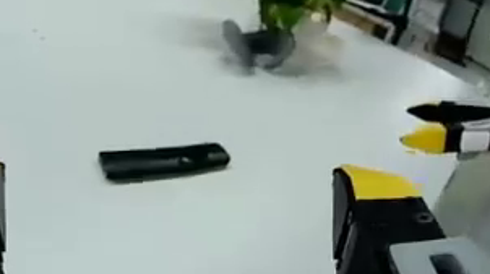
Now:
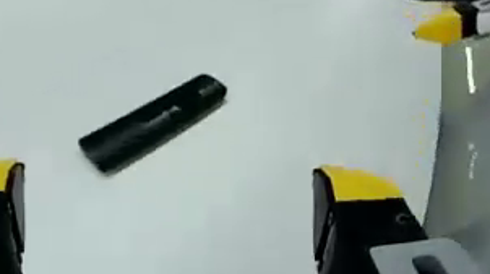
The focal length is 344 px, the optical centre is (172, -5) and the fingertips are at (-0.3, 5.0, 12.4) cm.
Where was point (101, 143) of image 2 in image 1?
[118, 161]
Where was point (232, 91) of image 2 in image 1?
[234, 162]
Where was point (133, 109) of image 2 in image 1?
[152, 148]
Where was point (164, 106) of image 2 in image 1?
[177, 154]
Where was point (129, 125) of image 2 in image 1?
[144, 157]
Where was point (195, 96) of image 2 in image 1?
[204, 156]
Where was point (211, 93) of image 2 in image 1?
[217, 159]
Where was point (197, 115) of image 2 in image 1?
[200, 170]
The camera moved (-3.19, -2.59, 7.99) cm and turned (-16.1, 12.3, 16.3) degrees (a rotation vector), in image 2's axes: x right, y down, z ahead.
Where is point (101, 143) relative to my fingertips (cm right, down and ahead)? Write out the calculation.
Match in image 1: (118, 161)
Lens distortion: too large to triangulate
Depth by eye ≈ 25.6 cm
Right of the camera ≈ -5.8 cm
Down from the camera ≈ 12.0 cm
Offset = (right, down, depth) - fingertips = (-5.8, 12.0, 25.6) - (-0.3, 5.0, 12.4) = (-5.5, 7.0, 13.2) cm
Between the fingers? no
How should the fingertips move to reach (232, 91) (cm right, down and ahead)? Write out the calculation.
Match in image 1: (234, 162)
Lens distortion: too large to triangulate
Depth by eye ≈ 34.2 cm
Right of the camera ≈ 6.2 cm
Down from the camera ≈ 9.9 cm
Offset = (right, down, depth) - fingertips = (6.2, 9.9, 34.2) - (-0.3, 5.0, 12.4) = (6.5, 4.9, 21.8) cm
Between the fingers? no
